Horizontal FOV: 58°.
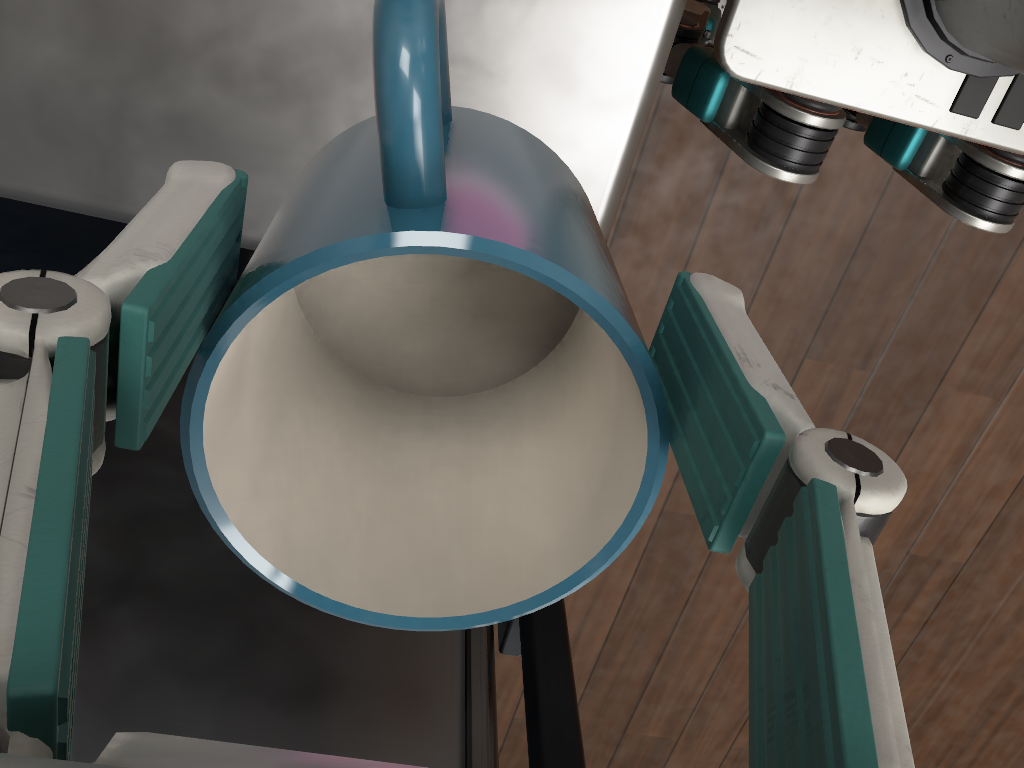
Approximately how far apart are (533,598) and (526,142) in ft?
0.340

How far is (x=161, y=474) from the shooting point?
674 mm

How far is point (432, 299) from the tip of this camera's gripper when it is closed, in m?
0.078

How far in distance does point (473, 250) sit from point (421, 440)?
4.10 inches

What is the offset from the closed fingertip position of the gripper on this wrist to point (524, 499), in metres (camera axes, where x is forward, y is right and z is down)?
(0.046, 0.013, 0.040)

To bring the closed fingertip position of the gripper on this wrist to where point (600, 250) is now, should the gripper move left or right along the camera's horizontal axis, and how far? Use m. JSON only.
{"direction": "right", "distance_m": 0.028}

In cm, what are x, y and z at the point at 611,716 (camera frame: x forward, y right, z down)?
(205.9, 22.1, 73.9)

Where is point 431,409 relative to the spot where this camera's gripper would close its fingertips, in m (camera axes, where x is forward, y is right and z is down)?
(0.087, -0.012, 0.020)

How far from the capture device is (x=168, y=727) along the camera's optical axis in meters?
0.505

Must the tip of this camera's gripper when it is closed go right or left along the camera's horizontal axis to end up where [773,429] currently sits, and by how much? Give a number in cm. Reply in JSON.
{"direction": "right", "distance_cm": 4.9}

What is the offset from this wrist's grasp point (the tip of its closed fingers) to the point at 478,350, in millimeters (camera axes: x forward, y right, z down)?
(85, 1, 4)

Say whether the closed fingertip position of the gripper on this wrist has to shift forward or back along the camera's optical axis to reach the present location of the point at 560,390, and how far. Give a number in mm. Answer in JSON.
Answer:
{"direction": "forward", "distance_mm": 69}

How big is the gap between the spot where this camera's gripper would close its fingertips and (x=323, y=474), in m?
0.066

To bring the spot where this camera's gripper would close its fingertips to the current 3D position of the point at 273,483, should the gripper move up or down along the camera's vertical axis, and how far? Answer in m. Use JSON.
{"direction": "down", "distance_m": 0.035}

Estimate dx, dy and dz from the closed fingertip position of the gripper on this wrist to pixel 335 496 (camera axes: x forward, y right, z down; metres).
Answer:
(0.043, -0.031, 0.039)

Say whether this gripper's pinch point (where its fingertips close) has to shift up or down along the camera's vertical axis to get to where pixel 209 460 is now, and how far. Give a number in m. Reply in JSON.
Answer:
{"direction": "down", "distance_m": 0.028}

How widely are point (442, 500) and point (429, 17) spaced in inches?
4.56

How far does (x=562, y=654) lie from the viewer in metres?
0.707

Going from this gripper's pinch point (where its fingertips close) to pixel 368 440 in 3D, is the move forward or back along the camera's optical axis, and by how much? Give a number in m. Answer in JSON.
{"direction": "forward", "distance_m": 0.067}

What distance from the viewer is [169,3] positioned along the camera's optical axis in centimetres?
38.6
